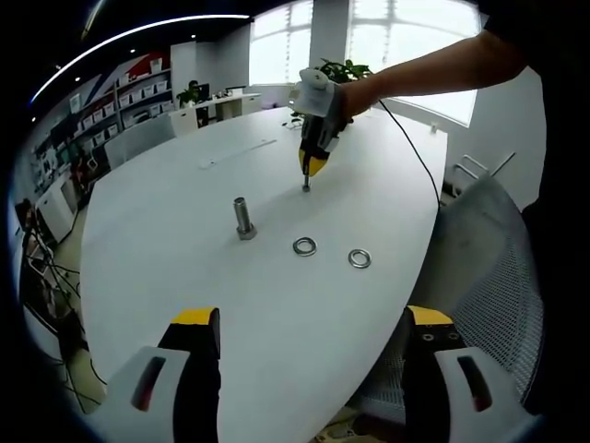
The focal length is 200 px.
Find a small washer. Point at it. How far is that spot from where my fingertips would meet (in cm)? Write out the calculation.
Where the fingertips would meet: at (311, 317), depth ≈ 11.6 cm
Small washer: at (304, 240), depth ≈ 30.0 cm
Forward = object depth − fingertip depth = 30.0 − 11.6 = 18.4 cm
Right of the fingertips ≈ -0.5 cm
Down from the fingertips ≈ -3.6 cm
Distance = √(forward² + right² + down²) = √(18.4² + (-0.5)² + (-3.6)²) = 18.8 cm
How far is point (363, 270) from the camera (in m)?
0.26
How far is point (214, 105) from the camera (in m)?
2.33
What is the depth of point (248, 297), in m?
0.22
